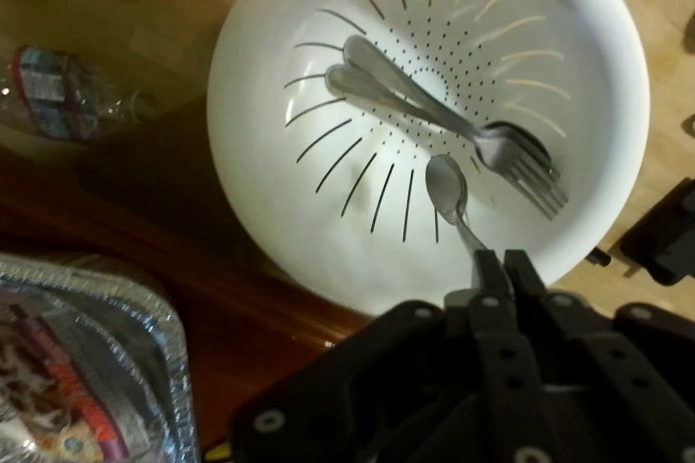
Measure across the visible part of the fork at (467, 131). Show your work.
True size ≈ 20.0 cm
Edges: (343, 54), (561, 190)
Apparent size = √((561 − 343)² + (190 − 54)²) = 257 px
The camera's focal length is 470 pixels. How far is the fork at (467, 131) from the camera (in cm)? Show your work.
Depth = focal length × true size ÷ apparent size = 470 × 20.0 ÷ 257 = 36.6 cm
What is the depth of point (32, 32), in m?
0.41
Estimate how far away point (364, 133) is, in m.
0.42
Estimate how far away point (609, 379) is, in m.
0.09
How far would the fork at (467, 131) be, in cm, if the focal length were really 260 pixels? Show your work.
Depth = focal length × true size ÷ apparent size = 260 × 20.0 ÷ 257 = 20.2 cm
